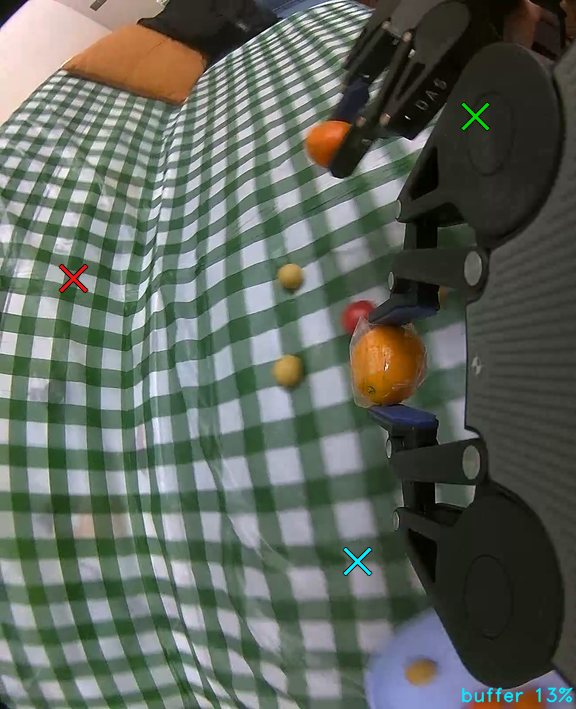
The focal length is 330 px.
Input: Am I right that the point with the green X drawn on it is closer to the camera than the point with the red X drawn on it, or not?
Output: yes
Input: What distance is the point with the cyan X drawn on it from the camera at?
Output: Along the camera's viewing axis, the point with the cyan X drawn on it is 23.9 cm out.
